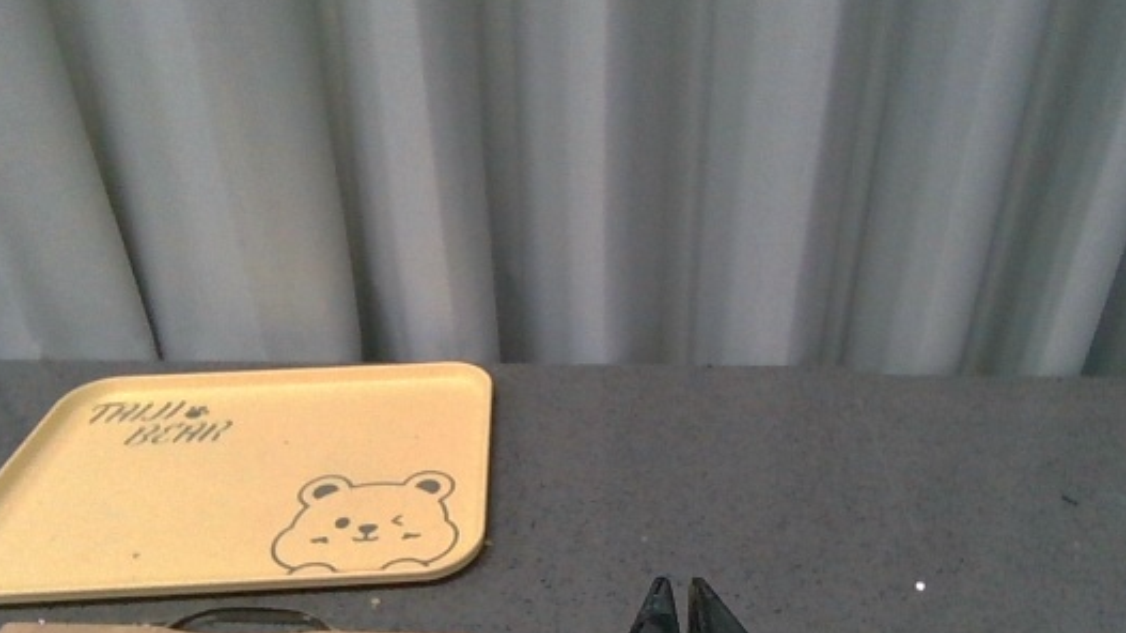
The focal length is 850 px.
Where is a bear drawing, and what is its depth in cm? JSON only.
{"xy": [368, 527], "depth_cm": 50.5}
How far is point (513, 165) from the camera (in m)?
0.626
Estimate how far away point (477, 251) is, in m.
0.638
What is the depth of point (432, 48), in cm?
55.6
